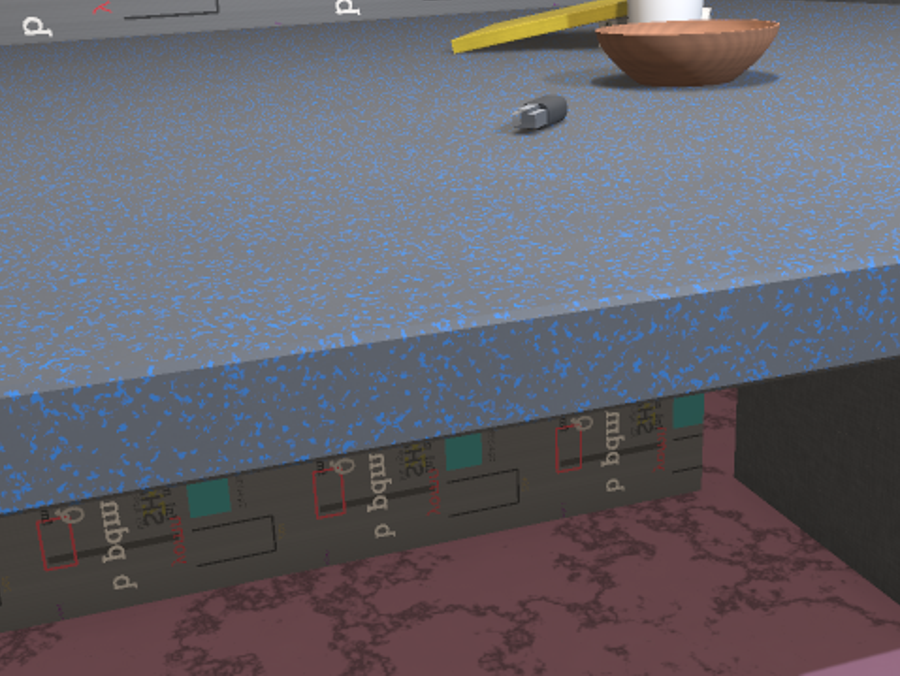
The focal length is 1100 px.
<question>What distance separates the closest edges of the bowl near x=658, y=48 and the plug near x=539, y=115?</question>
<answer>10.2 centimetres.</answer>
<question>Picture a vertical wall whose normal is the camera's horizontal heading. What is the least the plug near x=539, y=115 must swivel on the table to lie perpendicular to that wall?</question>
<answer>25°.</answer>
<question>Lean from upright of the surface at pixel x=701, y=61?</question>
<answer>40°.</answer>
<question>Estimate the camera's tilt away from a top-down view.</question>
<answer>70°.</answer>
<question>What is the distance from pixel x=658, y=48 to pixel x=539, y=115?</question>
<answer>14.3 centimetres.</answer>
